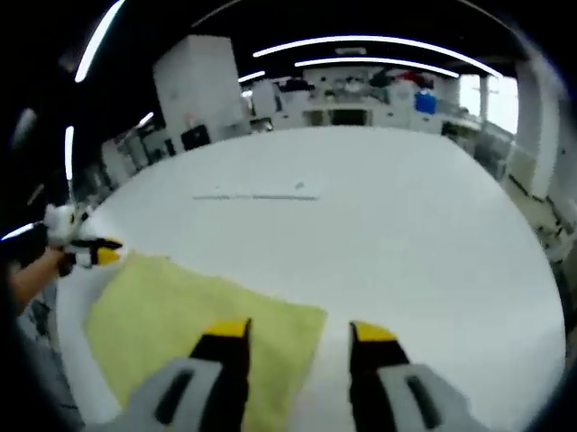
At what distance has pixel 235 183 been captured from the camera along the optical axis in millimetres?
404

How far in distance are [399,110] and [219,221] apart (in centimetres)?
212.1

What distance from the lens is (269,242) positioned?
236 mm

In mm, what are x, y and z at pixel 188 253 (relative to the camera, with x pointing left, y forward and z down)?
(159, 247, 29)

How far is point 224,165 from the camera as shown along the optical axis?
55.0 centimetres

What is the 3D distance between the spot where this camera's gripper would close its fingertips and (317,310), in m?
0.026

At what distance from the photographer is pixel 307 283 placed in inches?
7.15

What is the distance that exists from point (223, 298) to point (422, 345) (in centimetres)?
19.2

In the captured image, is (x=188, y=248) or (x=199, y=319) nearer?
(x=199, y=319)

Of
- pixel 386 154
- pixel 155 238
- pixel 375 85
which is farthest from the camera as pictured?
pixel 375 85

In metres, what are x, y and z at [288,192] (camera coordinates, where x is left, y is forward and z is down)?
(0.014, 0.325, -0.072)

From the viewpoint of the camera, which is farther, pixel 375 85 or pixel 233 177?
pixel 375 85

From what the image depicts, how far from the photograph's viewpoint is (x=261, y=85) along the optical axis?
1.718 metres

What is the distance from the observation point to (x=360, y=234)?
21.9cm

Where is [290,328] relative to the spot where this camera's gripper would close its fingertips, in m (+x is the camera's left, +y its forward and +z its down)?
(0.016, 0.015, 0.023)

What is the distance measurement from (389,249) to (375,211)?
0.244 feet

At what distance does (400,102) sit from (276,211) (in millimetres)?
2185

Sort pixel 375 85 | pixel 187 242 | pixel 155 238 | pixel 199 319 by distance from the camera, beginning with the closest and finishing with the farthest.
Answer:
pixel 199 319, pixel 187 242, pixel 155 238, pixel 375 85

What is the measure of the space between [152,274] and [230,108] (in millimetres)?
2610

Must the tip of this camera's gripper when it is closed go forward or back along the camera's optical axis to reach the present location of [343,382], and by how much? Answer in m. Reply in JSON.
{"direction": "back", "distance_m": 0.023}

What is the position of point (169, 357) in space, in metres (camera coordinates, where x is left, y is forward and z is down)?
(0.125, 0.125, 0.123)

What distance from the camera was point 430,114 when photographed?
133.4cm

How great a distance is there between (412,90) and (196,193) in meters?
2.309

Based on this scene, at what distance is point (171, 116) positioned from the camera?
2039mm

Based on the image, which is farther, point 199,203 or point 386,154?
point 386,154

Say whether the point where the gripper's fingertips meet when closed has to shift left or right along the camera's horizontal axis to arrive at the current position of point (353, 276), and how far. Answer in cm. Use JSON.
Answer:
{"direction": "right", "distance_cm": 4.5}

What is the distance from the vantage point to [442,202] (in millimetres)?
238
